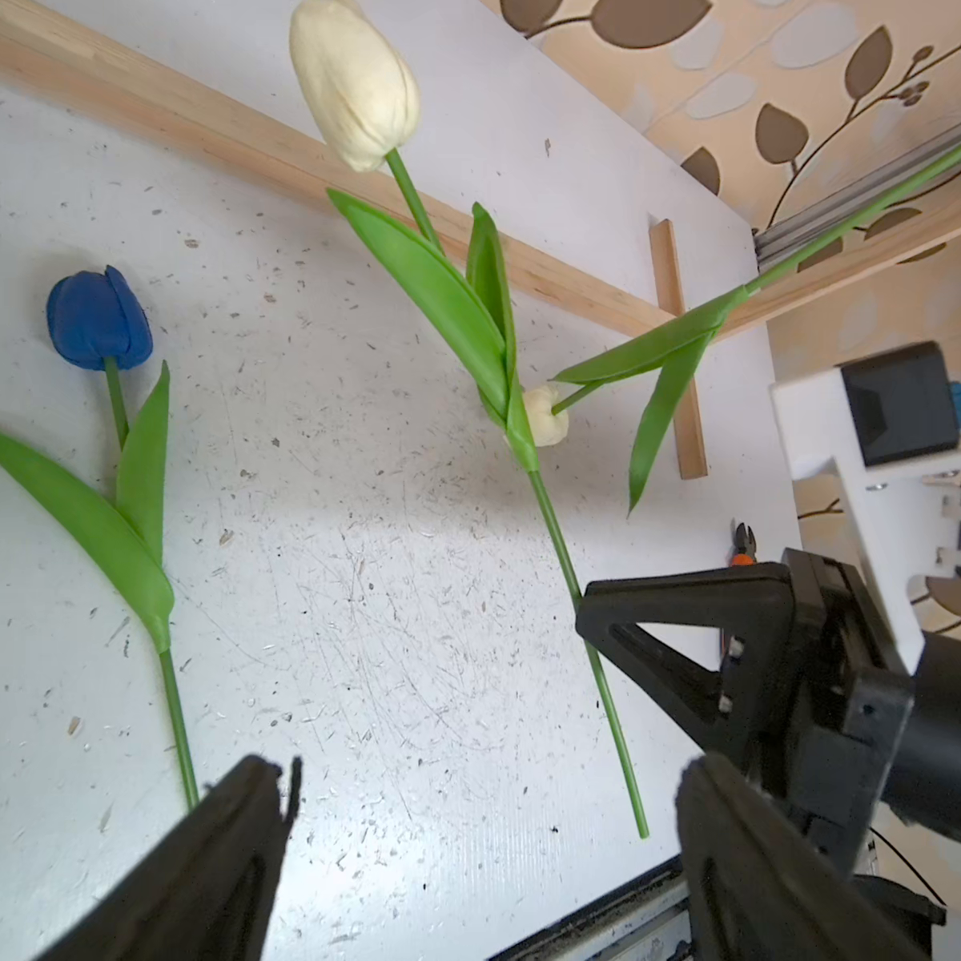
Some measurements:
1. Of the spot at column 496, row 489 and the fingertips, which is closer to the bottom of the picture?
The fingertips are nearer the bottom of the picture than the spot at column 496, row 489.
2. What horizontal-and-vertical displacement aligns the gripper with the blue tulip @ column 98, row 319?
The end effector points straight at the blue tulip @ column 98, row 319 after shifting 17.3 centimeters left and 4.0 centimeters up.
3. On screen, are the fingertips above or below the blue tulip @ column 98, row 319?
The fingertips appear below the blue tulip @ column 98, row 319 in the photo.
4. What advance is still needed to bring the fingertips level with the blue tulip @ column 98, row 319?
Depth-wise, along the approach, the blue tulip @ column 98, row 319 lies in front of the fingers by 18.1 centimeters.
